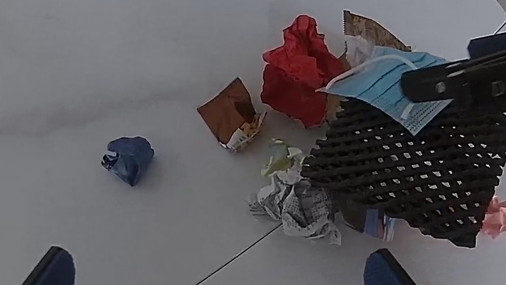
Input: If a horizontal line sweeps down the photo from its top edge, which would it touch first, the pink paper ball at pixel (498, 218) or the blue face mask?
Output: the blue face mask
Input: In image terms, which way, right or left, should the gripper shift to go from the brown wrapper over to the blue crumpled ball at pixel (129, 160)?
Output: left
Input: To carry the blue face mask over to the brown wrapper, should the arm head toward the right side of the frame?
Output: no
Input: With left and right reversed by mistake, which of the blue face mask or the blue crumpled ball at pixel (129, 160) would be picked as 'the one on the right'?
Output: the blue crumpled ball
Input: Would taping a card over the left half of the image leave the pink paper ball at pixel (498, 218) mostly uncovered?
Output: yes
